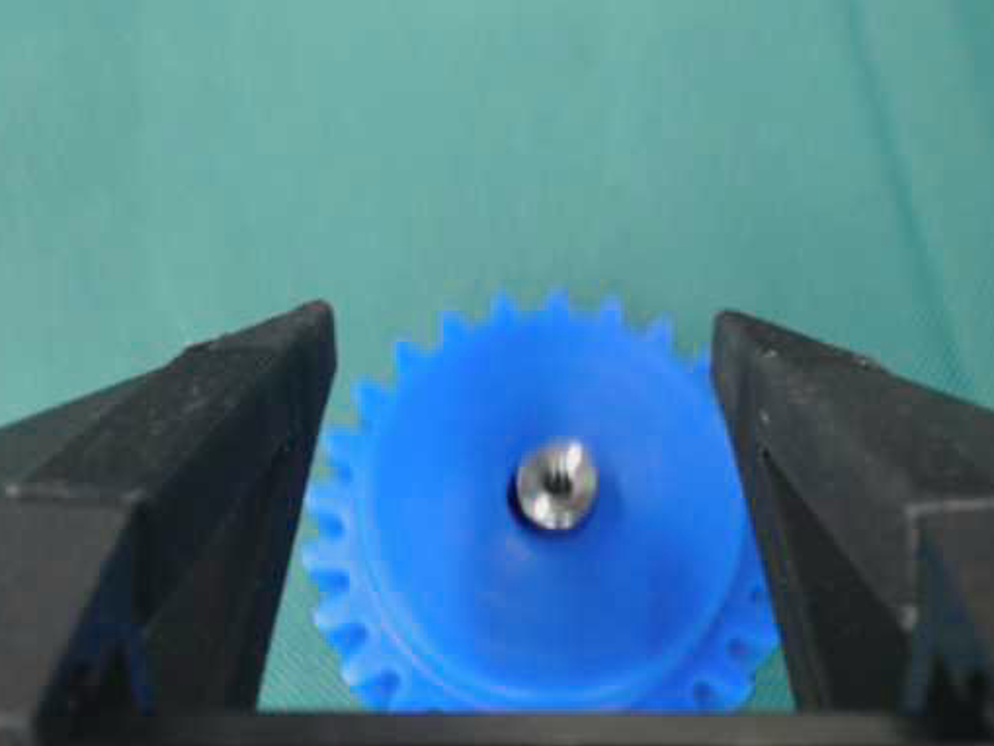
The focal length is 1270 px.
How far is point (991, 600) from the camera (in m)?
0.086
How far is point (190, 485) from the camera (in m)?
0.108
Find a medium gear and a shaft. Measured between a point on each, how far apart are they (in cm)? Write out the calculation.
Medium gear: at (440, 534), depth ≈ 18.6 cm
Shaft: at (555, 485), depth ≈ 18.7 cm
Difference across the image ≈ 1.8 cm
Depth difference = 18.7 − 18.6 = 0.1 cm
Straight-line distance = √(difference across the image² + depth difference²) = √(1.8² + 0.1²) = 1.8 cm
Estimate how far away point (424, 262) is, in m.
0.253
